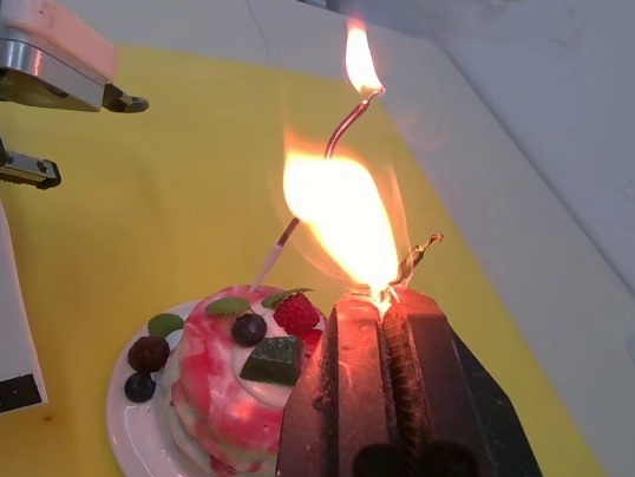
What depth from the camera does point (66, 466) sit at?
0.668ft

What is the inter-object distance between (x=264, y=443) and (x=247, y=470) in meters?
0.02

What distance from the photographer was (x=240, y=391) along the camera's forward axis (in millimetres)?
185

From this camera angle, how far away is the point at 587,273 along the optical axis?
1.789 feet

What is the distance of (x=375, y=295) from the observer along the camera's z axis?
0.09 meters

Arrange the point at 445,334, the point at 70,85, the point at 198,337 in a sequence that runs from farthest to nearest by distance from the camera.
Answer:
the point at 198,337 → the point at 70,85 → the point at 445,334

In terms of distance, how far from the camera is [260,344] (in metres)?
0.19

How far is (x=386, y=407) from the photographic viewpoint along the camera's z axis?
6.3 centimetres

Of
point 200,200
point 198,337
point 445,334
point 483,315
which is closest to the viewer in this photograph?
point 445,334

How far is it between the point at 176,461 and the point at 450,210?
0.37m

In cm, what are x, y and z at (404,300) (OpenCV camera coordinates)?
(1.6, 1.1, 8.2)

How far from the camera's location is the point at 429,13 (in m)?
0.84

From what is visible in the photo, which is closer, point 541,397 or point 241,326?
point 241,326

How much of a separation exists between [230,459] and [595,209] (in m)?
0.60

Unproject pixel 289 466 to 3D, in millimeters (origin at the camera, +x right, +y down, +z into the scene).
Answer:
(-4, 30, 59)

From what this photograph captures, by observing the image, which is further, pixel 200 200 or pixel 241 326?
pixel 200 200

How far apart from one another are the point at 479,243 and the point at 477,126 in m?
0.27

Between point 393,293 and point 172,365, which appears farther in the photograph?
point 172,365

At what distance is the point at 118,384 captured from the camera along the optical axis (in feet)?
0.73

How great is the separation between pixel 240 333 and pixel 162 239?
13.2cm

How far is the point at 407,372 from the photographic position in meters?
0.07

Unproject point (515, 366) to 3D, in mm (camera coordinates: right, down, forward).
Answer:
(168, 109, 380)

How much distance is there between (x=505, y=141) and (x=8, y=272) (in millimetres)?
676
